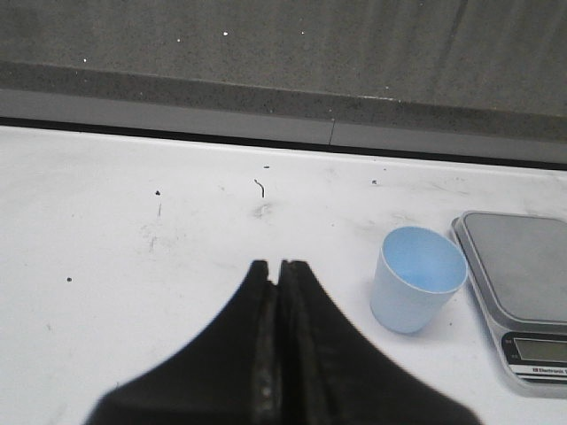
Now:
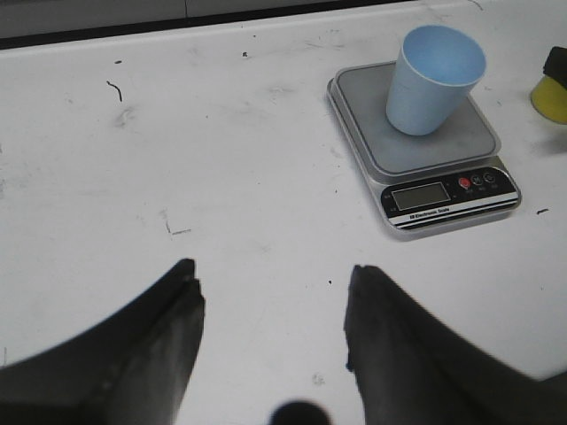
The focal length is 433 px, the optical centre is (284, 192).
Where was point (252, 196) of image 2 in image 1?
[365, 305]
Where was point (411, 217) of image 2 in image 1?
[534, 370]
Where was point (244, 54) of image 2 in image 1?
[374, 182]
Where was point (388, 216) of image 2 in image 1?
[509, 362]
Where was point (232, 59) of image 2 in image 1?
[362, 184]
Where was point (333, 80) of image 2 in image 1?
[459, 218]
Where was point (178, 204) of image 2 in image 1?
hidden
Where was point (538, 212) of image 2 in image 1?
out of view
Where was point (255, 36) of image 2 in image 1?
[385, 170]
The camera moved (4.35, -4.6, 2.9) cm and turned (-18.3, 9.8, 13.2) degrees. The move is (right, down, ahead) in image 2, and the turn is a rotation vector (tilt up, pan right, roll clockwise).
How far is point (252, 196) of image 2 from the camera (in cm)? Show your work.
Same point in image 1: (365, 305)
Lens distortion: small
Without the rotation = (365, 305) rotated by (18.3, -9.8, -13.2) degrees = (296, 152)
Disparity in x = 296 - 252 = 44 px
Pixels from centre = 296 - 284 = 12 px
Depth = (focal length * move right - pixels from centre * move ahead) / disparity = (433 * 4.35 - 12 * 2.9) / 44 = (1883.55 - 34.8) / 44 = 1848.75 / 44 = 42.0 cm
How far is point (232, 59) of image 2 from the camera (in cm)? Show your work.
Same point in image 1: (362, 184)
Lens distortion: small
Without the rotation = (362, 184) rotated by (18.3, -9.8, -13.2) degrees = (269, 32)
Disparity in x = 269 - 232 = 37 px
Pixels from centre = 269 - 284 = -15 px
Depth = (focal length * move right - pixels from centre * move ahead) / disparity = (433 * 4.35 - (-15) * 2.9) / 37 = (1883.55 - (-43.5)) / 37 = 1927.05 / 37 = 52.1 cm
